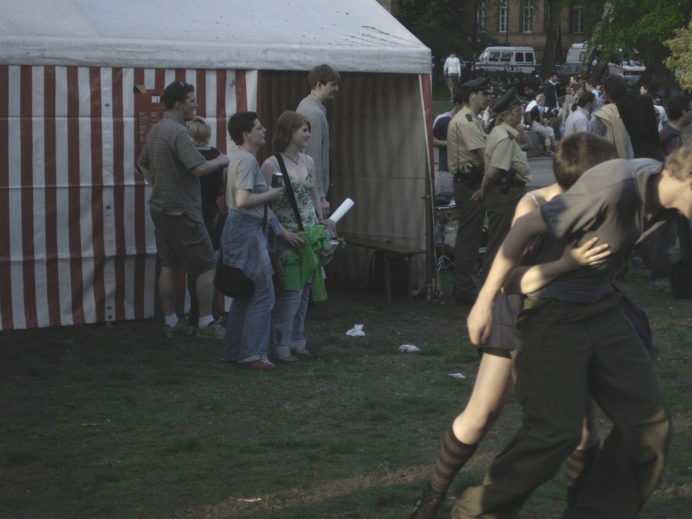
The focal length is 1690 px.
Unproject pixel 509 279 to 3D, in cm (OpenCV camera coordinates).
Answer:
(58, 7, 596)

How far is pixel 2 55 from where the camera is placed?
40.0ft

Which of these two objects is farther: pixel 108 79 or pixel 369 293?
pixel 369 293

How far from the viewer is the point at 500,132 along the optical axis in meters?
13.6

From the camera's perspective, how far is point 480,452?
8.51m

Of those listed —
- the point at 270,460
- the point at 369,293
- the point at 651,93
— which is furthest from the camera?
the point at 651,93

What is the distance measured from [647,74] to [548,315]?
237 feet

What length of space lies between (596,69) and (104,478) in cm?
7356

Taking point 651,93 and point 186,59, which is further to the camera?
point 651,93

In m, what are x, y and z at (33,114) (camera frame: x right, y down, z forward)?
(-2.36, -1.10, 12.74)

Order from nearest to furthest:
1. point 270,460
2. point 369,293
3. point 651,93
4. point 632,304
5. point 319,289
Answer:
point 632,304 → point 270,460 → point 319,289 → point 369,293 → point 651,93

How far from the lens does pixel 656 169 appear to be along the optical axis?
5634 mm

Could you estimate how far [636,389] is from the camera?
5.71 meters

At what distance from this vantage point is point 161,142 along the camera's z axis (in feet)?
40.2

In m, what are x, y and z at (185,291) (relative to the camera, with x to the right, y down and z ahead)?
(-1.34, 0.26, 14.04)

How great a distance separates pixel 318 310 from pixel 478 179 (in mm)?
1815

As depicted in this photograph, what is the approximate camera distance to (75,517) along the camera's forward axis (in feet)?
23.0

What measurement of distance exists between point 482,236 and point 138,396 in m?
7.08

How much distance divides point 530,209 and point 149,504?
2.28m

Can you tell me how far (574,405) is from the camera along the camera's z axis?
5.63 metres

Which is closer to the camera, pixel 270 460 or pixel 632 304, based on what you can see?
pixel 632 304

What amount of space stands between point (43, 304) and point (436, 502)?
7.29 metres

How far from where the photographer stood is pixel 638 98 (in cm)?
1664
